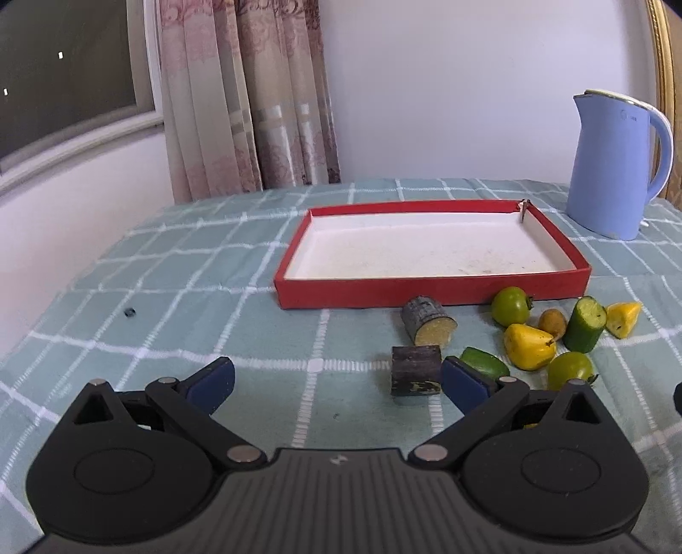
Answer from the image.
Estimate depth: the surface at <356, 143>. Give it in centimeters. Just the number.

125.9

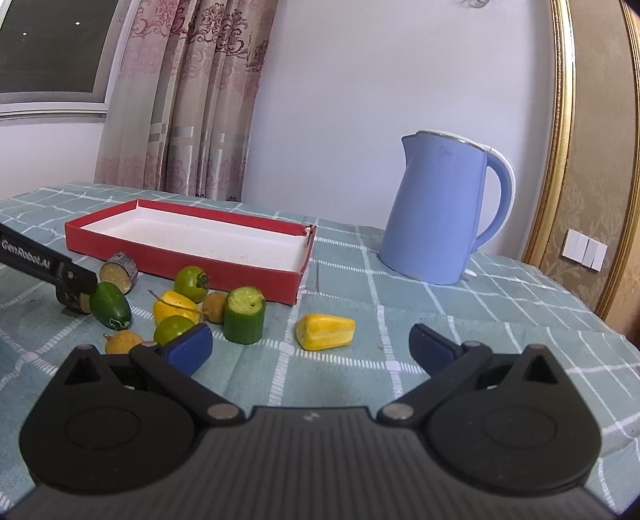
Estimate depth: the surface at <355, 50>. Give it in centimeters. Just the number.

105.8

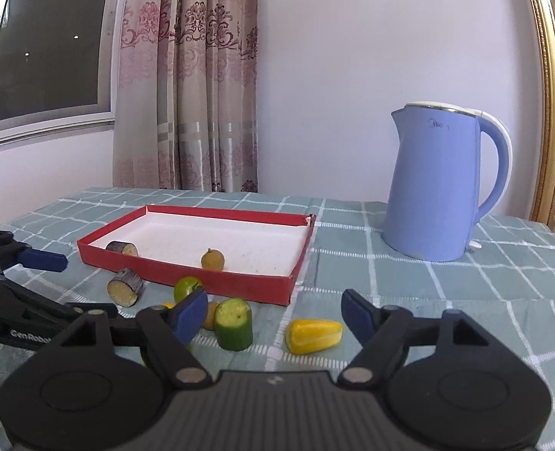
Estimate depth: the surface at <283, 200>. Give it in centimeters. Just the number.

64.9

